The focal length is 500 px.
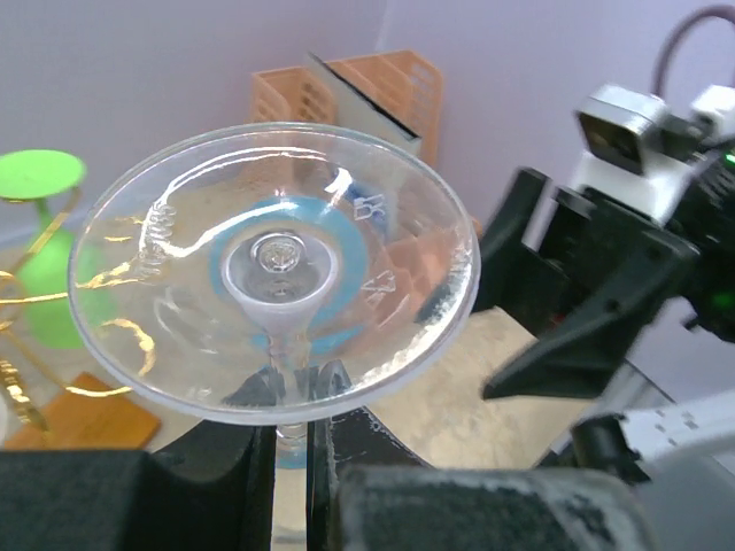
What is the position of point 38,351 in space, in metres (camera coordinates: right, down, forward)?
(-0.427, 0.099, 0.606)

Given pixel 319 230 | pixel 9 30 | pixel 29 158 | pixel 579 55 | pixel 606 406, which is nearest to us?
pixel 319 230

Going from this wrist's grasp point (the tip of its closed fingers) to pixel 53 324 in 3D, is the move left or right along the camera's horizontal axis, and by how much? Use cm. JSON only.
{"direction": "left", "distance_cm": 26.9}

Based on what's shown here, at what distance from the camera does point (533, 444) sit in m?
0.732

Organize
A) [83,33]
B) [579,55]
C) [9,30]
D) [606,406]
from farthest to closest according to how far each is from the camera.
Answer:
1. [606,406]
2. [579,55]
3. [83,33]
4. [9,30]

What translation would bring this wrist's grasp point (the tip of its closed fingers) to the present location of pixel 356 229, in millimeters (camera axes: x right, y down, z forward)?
(16, -35, -58)

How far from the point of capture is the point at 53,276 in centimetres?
40.3

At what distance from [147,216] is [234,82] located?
823 mm

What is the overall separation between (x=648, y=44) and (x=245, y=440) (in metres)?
0.798

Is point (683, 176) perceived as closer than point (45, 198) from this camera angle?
Yes

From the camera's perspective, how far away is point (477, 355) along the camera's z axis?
81.4 centimetres

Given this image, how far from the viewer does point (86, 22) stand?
59.9cm

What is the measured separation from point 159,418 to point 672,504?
0.724 m

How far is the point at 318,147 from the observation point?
101 millimetres

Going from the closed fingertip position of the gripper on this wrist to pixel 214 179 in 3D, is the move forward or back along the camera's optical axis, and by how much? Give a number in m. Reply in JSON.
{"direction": "back", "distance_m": 0.054}

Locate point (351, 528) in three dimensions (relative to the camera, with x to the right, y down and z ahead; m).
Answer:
(-0.001, 0.016, 0.032)

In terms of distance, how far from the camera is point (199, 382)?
66 millimetres

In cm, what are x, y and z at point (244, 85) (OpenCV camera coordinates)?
(-21.4, -32.8, 83.9)

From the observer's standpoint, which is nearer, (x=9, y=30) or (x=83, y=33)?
(x=9, y=30)

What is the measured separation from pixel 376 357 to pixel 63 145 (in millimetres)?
778

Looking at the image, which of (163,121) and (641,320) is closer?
(641,320)

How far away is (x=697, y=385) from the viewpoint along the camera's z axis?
2.672ft

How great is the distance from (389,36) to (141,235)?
1.030m

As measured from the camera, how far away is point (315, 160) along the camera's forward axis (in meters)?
0.099

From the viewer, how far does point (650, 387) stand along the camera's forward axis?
86.4 cm

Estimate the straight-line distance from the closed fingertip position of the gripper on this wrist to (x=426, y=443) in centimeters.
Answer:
58.3

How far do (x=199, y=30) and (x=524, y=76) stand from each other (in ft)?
1.701
